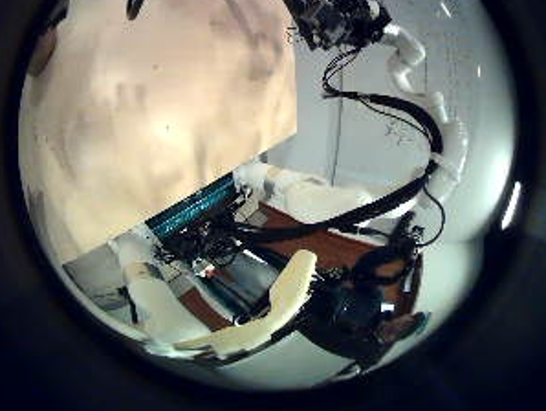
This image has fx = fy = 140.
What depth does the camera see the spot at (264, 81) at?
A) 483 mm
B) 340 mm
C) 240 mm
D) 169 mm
B
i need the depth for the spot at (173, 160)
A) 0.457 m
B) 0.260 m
B
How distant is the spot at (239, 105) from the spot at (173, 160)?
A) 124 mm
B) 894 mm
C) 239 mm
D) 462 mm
C
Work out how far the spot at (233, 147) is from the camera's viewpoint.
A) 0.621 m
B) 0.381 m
B
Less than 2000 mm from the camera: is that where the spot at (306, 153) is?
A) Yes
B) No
A
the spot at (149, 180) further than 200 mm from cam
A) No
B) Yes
B
